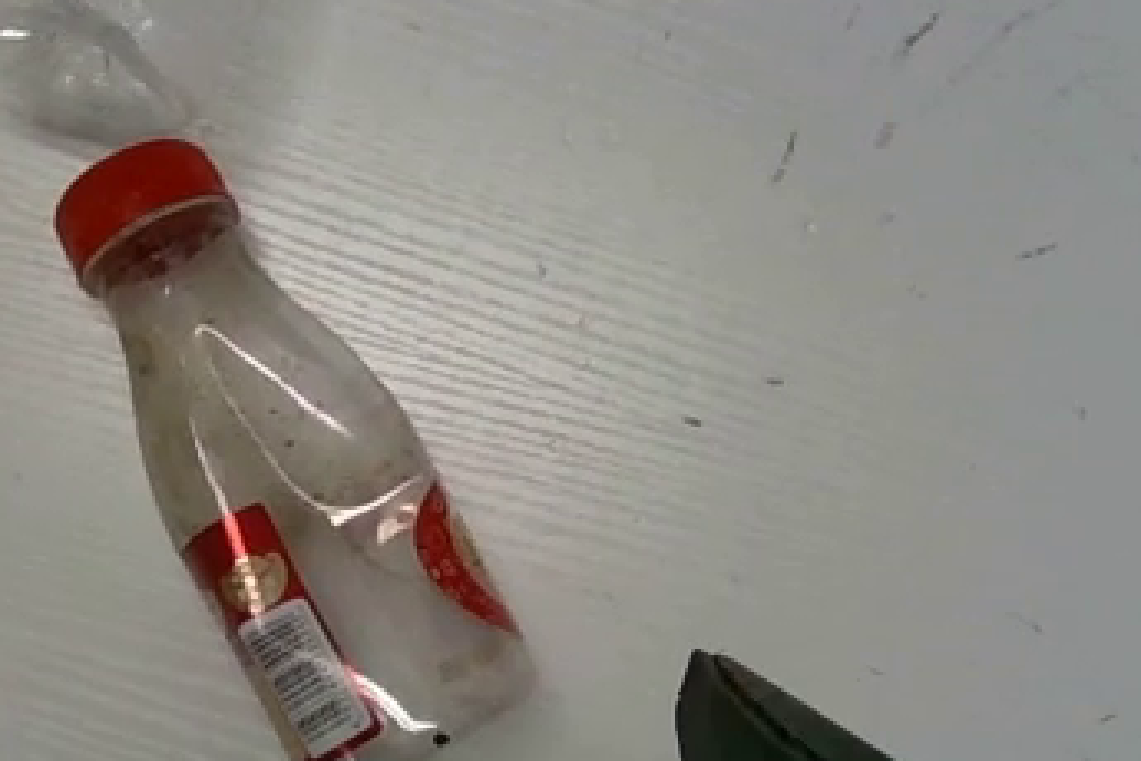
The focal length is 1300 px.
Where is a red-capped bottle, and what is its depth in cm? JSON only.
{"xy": [302, 537], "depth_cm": 26.8}
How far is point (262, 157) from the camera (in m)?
0.319
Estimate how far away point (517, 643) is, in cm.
27.4
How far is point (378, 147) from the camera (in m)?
0.318
